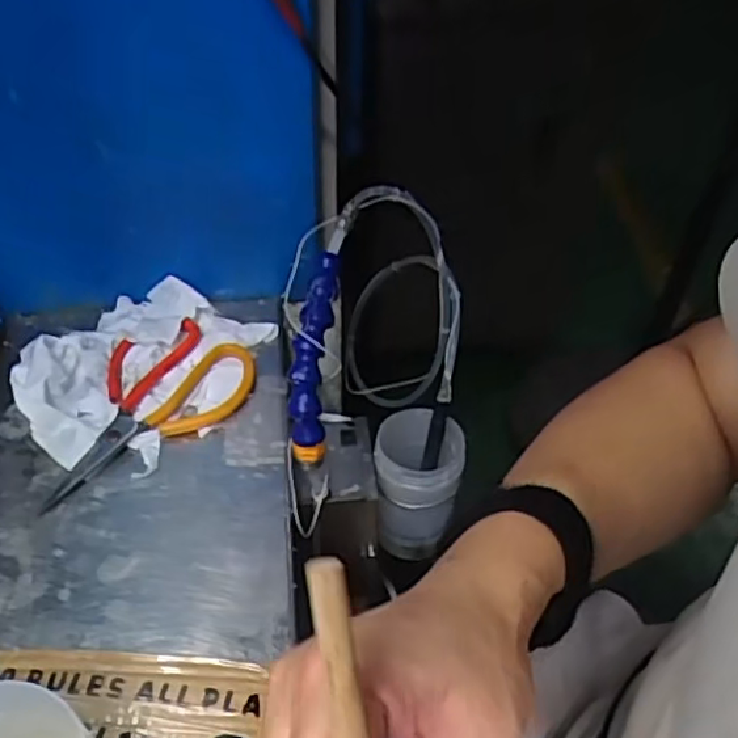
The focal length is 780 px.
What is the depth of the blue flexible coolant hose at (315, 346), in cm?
54.5
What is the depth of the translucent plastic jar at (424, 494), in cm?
67.1
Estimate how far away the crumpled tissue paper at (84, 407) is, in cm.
60.5
